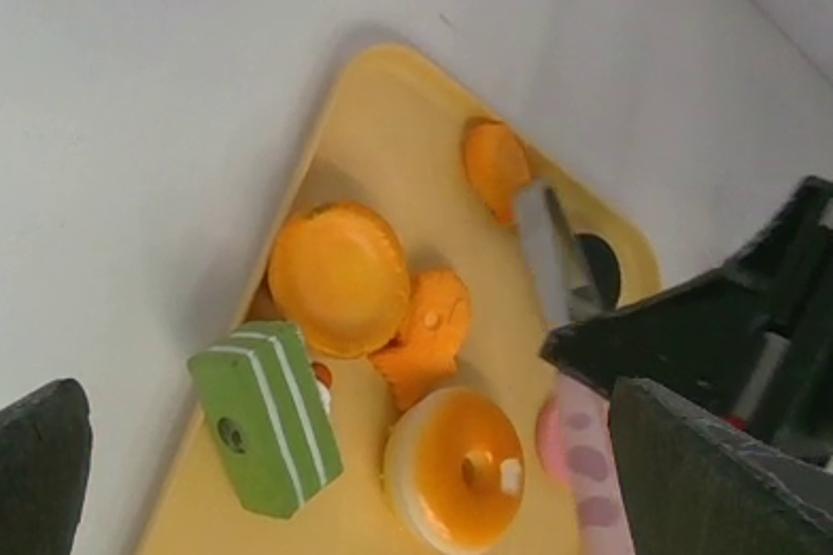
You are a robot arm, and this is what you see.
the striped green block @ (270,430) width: 1.6 inches
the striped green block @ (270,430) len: 2.7 inches
